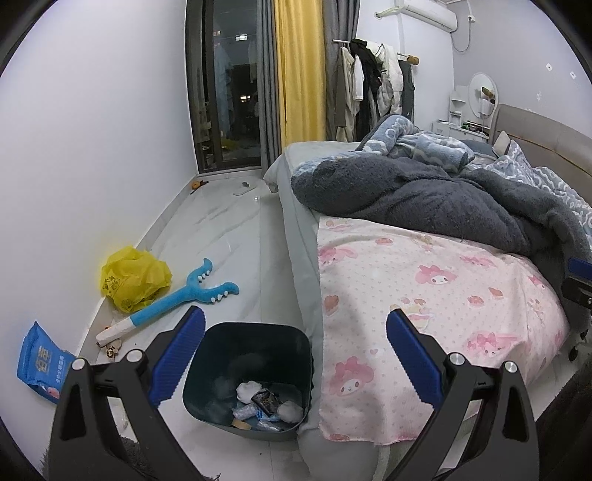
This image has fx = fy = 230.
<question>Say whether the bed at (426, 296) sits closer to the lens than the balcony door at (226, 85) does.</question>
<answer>yep</answer>
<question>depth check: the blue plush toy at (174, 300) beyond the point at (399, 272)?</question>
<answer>yep</answer>
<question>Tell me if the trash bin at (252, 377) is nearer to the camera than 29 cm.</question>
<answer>nope</answer>
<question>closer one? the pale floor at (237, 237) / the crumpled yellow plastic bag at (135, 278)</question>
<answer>the crumpled yellow plastic bag</answer>
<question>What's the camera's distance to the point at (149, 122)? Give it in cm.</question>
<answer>about 112.3 cm</answer>
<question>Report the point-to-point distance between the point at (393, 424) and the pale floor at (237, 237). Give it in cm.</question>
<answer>about 118.9 cm</answer>
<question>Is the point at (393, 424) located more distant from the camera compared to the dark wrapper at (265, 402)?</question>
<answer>nope</answer>
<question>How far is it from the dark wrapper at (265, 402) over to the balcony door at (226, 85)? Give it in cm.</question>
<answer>about 256.2 cm</answer>
